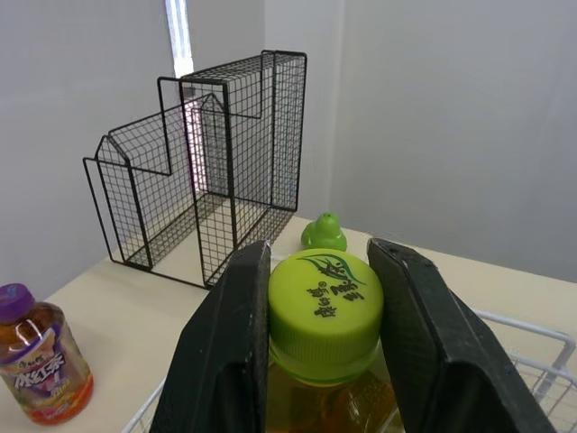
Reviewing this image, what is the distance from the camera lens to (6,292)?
0.986 feet

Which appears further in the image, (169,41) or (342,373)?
(169,41)

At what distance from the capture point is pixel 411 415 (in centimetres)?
6.8

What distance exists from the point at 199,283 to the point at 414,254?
0.490 metres

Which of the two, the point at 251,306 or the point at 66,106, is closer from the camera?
the point at 251,306

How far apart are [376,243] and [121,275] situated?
0.542m

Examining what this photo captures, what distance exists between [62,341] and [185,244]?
302mm

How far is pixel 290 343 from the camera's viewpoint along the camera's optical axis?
7.9 centimetres

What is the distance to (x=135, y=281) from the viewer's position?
1.758ft

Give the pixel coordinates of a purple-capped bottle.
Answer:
(41, 361)

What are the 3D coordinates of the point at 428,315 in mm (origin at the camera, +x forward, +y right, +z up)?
(64, 25, -18)

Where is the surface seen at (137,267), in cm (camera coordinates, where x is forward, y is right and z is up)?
(56.1, -24.3, -8.0)

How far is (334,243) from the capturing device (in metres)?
0.559

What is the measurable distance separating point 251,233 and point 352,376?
57.0 centimetres

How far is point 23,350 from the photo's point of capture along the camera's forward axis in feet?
0.983

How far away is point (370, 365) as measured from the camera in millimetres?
90

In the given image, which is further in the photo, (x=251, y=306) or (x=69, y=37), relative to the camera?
(x=69, y=37)

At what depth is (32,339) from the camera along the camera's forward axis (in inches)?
11.97
